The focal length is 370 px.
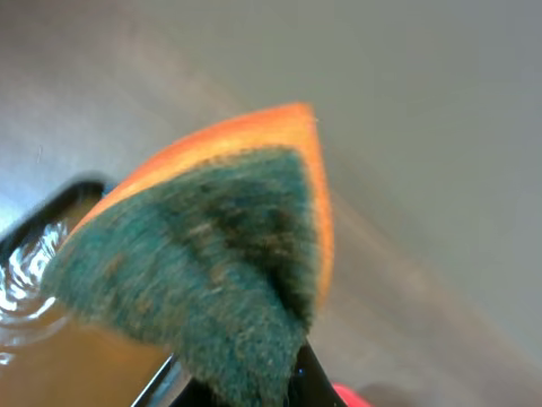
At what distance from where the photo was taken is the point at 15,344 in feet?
0.970

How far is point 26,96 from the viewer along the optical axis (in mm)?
372

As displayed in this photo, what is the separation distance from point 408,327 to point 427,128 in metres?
0.274

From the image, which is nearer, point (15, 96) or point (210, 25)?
point (15, 96)

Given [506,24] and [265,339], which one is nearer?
[265,339]

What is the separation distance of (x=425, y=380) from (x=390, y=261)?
0.158 m

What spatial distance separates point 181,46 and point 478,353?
59.6 centimetres

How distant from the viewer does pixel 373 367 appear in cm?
45.0

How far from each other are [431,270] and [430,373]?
13.7 cm

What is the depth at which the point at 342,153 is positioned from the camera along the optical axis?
0.453m

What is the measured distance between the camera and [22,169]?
346 millimetres

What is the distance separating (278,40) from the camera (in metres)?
0.386

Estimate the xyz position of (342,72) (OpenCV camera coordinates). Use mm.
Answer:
(73, -133, 375)

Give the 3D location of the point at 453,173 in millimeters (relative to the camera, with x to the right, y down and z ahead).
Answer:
(194, -32, 393)

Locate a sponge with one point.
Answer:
[207, 260]

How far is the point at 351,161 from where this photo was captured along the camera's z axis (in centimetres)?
45.6

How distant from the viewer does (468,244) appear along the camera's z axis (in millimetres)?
456

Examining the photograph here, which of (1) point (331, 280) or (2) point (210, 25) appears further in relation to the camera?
(1) point (331, 280)
